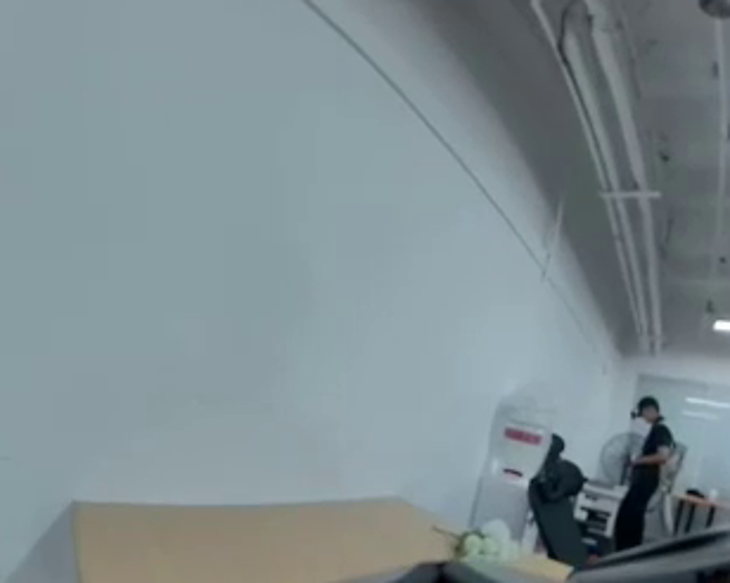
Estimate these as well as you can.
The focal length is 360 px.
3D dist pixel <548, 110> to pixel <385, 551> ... 273.5 centimeters
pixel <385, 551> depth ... 66.9 centimeters
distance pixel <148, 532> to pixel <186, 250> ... 57.1 centimeters
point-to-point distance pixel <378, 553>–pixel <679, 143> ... 355.6 centimeters
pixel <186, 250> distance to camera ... 77.1 centimeters
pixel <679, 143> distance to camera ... 231.2 centimeters
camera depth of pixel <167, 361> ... 72.3 centimeters
